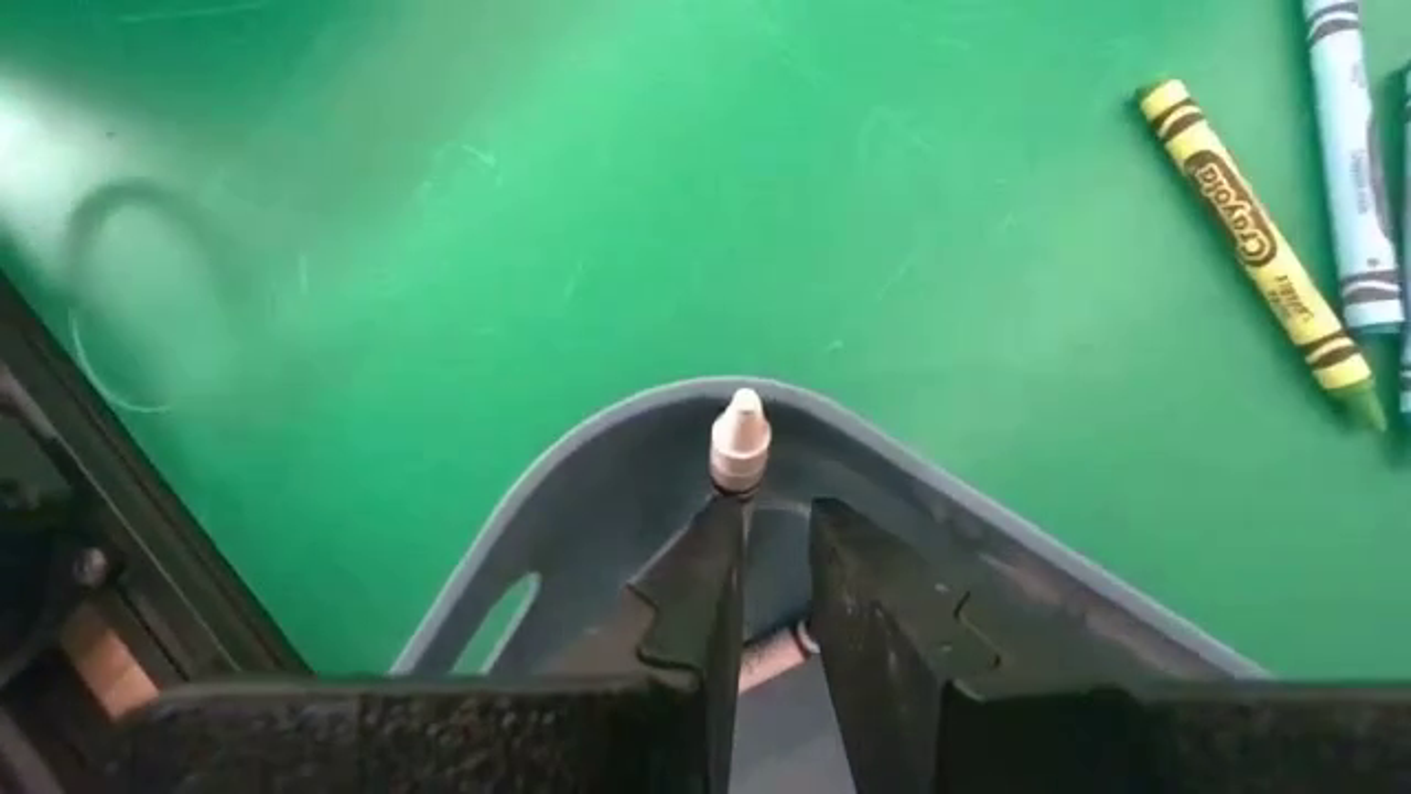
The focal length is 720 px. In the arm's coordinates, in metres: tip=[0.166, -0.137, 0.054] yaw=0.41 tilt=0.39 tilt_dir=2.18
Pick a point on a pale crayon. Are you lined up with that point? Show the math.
Pale crayon: pixel (739, 433)
Where the gripper would land: (776, 492)
Offset right in the picture ~ -0.006 m
Offset up in the picture ~ 0.014 m
Picture right, in the arm's axes = (cos(yaw), sin(yaw)) = (cos(0.41), sin(0.41)) = (0.917, 0.399)
Picture up, in the arm's axes = (-sin(yaw), cos(yaw)) = (-0.399, 0.917)
Move = offset right * picture right + offset up * picture up = -0.006 * (0.917, 0.399) + 0.014 * (-0.399, 0.917) = (-0.011, 0.010) m
Target = tip + move = (0.166, -0.137) + (-0.011, 0.010) = (0.155, -0.127) m
Distance to move = sqrt((-0.011)**2 + 0.010**2) = 0.015 m
Lined up (within 0.02 m)? 0.015 < 0.02, so yes
